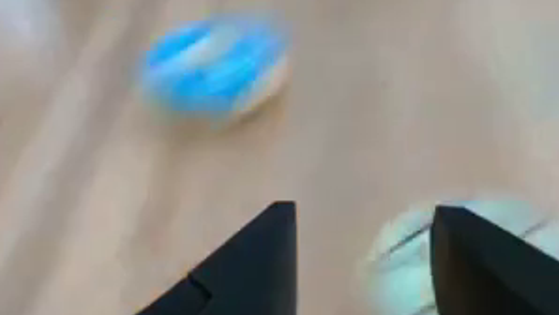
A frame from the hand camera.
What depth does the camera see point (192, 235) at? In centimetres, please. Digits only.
29.9
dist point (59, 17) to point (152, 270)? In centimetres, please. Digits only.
26.6
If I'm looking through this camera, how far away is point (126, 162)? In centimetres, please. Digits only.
34.1
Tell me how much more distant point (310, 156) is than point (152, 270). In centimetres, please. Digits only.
5.0
